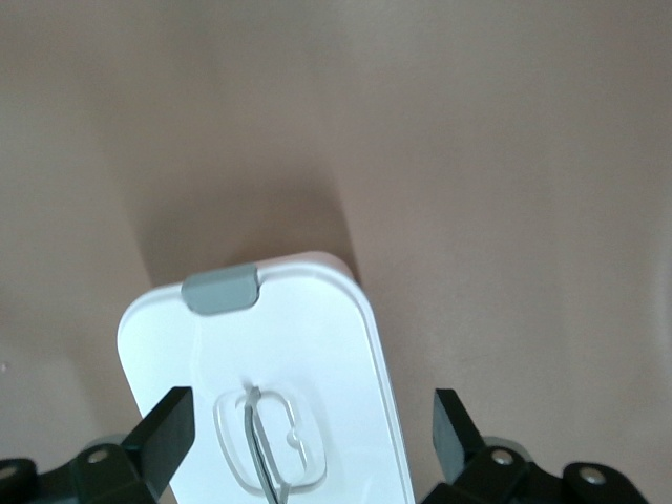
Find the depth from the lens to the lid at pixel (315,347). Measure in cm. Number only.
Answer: 34.8
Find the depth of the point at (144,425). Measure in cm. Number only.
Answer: 12.1
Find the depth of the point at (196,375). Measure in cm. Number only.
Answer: 36.6
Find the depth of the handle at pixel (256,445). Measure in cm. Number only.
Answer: 37.3
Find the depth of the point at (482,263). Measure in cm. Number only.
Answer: 47.0
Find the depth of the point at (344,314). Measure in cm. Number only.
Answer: 33.6
